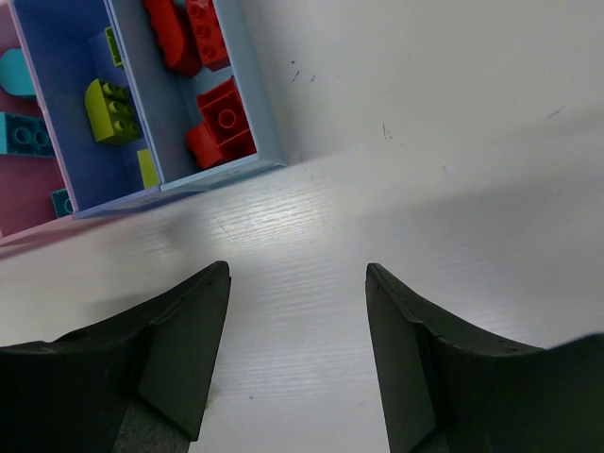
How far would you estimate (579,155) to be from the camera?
26.7 centimetres

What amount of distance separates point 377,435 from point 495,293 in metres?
0.15

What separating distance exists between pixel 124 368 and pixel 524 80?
1.012 ft

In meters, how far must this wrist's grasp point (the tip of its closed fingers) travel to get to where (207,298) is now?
0.04

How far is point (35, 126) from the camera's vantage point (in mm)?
307

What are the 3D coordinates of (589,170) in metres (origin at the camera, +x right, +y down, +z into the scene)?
(0.203, -0.039, 0.266)

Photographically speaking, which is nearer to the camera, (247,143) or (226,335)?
(247,143)

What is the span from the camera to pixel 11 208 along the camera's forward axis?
299mm

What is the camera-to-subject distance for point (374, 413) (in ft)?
1.02

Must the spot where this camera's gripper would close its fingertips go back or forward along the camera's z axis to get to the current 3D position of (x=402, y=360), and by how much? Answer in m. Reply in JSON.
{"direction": "back", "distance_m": 0.060}

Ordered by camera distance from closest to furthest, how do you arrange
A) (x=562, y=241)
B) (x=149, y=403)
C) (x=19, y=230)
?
(x=149, y=403)
(x=562, y=241)
(x=19, y=230)

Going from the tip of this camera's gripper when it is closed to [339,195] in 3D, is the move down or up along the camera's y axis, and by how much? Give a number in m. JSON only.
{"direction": "up", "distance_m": 0.042}

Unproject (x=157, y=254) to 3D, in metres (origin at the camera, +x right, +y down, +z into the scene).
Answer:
(-0.140, 0.028, 0.338)

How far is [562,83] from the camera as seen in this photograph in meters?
0.27

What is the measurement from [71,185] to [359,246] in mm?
223

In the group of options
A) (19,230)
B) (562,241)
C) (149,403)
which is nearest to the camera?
(149,403)

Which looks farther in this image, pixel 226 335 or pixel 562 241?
pixel 226 335

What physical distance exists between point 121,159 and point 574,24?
1.224ft

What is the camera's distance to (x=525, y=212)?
276 millimetres

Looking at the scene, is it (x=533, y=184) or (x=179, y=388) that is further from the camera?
(x=533, y=184)

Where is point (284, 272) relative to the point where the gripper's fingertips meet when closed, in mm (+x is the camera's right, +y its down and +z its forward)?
(-16, 22, 167)

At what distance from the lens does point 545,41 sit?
10.44 inches

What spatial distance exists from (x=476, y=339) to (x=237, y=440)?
332mm

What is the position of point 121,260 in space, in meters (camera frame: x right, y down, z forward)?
(-0.178, 0.035, 0.346)

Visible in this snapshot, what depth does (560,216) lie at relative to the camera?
0.27m

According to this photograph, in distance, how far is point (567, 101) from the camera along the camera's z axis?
0.871ft

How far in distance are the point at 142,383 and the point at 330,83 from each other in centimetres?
27.0
